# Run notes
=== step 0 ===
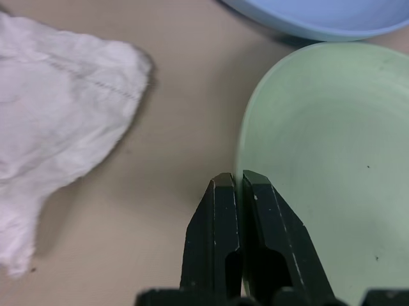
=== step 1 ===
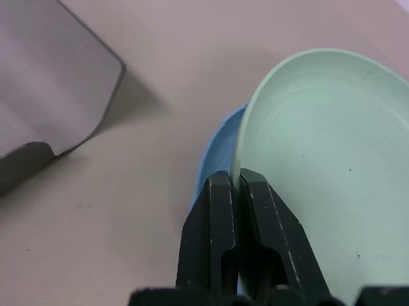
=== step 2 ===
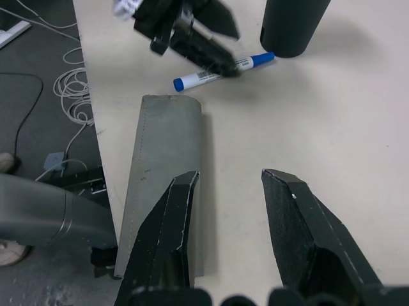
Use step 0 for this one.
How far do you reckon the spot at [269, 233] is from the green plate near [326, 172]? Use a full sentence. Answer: The distance from the spot at [269, 233] to the green plate near [326, 172] is 8.1 centimetres.
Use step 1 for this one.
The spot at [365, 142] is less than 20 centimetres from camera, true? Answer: Yes.
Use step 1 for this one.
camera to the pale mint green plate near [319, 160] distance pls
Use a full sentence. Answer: The pale mint green plate near [319, 160] is at a depth of 14.0 centimetres.
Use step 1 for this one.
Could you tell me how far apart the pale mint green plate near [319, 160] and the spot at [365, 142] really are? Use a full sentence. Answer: Measured point to point, the pale mint green plate near [319, 160] and the spot at [365, 142] are 4.4 centimetres apart.
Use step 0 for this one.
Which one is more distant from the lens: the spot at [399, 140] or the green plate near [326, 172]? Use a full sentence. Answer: As for the spot at [399, 140] and the green plate near [326, 172], the farther away is the spot at [399, 140].
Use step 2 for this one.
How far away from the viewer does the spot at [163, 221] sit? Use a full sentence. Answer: The spot at [163, 221] has a depth from the camera of 6.8 centimetres.
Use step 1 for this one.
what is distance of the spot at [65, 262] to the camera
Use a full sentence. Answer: The camera is separated from the spot at [65, 262] by 12.7 centimetres.
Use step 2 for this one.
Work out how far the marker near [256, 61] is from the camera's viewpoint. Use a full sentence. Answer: The estimated depth of the marker near [256, 61] from the camera is 26.3 centimetres.
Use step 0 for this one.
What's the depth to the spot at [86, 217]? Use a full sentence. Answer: Measured from the camera, the spot at [86, 217] is 11.1 centimetres away.
